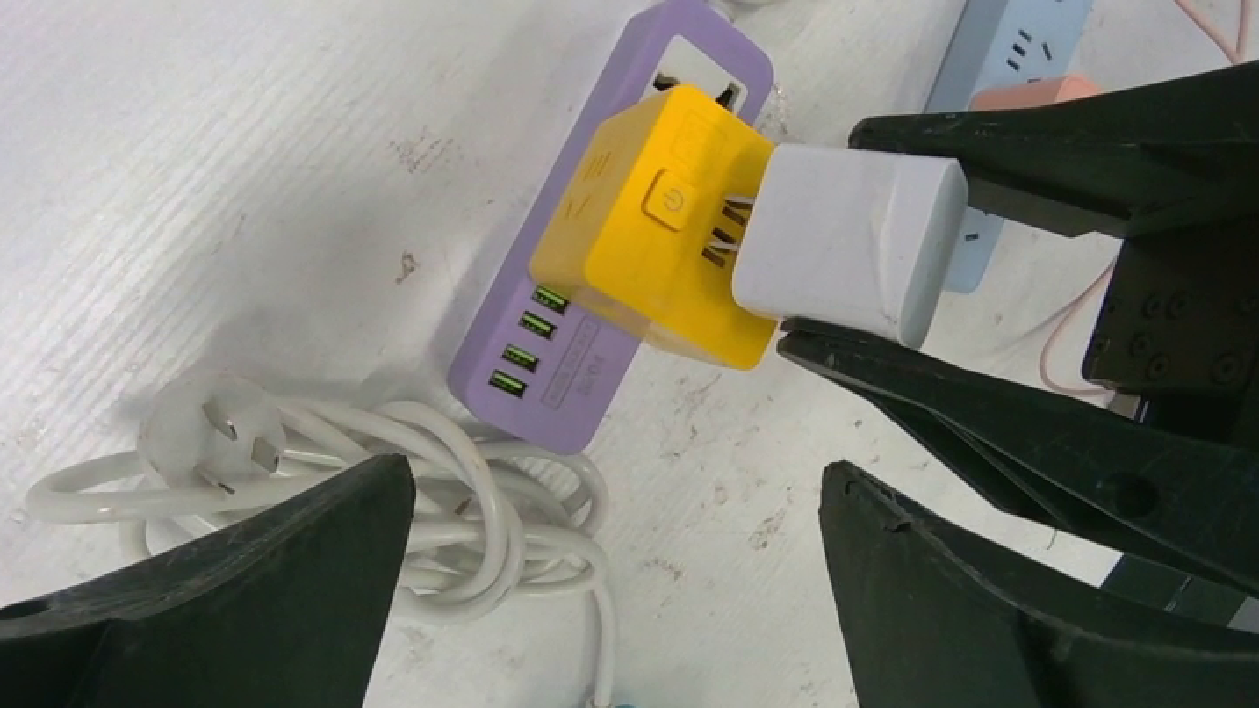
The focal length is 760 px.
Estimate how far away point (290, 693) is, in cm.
9.9
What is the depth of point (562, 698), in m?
0.32
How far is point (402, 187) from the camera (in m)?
0.26
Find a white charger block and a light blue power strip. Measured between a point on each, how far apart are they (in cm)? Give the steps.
White charger block: pixel (859, 211), depth ≈ 16.7 cm
Light blue power strip: pixel (1029, 2), depth ≈ 31.1 cm
Difference in the image plane ≈ 16.6 cm
Depth difference = 31.1 - 16.7 = 14.4 cm
Total distance = sqrt(difference in the image plane^2 + depth difference^2) = sqrt(16.6^2 + 14.4^2) = 22.0 cm
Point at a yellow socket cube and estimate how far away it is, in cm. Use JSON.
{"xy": [636, 252], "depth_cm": 19.6}
